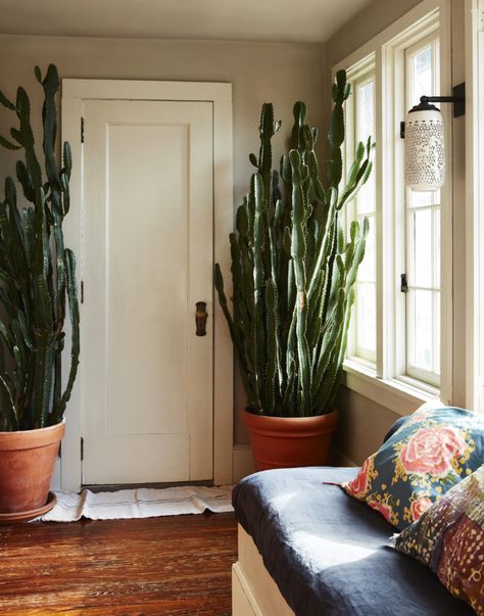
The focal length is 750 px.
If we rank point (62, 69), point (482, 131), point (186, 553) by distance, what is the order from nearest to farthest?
point (482, 131) < point (186, 553) < point (62, 69)

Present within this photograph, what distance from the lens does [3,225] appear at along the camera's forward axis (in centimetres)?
379

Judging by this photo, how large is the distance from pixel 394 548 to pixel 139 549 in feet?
5.92

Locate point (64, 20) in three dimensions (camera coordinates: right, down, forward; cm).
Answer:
(-94, -152, 394)

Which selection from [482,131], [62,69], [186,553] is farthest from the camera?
[62,69]

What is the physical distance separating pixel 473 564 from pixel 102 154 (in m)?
3.30

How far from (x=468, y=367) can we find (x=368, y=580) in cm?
116

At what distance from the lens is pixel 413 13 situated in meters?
3.11

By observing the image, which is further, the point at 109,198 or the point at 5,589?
the point at 109,198

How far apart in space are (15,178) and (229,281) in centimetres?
135

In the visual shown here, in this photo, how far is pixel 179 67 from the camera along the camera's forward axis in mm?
4320

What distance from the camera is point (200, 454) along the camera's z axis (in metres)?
4.39

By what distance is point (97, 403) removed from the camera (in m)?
4.30

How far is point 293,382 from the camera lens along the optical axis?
3.85 meters

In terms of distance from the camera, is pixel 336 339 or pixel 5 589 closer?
pixel 5 589

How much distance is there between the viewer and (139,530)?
145 inches

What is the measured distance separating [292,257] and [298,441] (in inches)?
37.4

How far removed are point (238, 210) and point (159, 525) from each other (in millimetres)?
1697

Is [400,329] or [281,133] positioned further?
[281,133]

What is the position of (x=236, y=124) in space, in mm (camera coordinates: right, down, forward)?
(-33, -1081, 4383)

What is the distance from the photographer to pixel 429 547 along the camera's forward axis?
5.86ft

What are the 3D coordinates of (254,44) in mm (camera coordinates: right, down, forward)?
(75, -1543, 4363)

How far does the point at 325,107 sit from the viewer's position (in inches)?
174
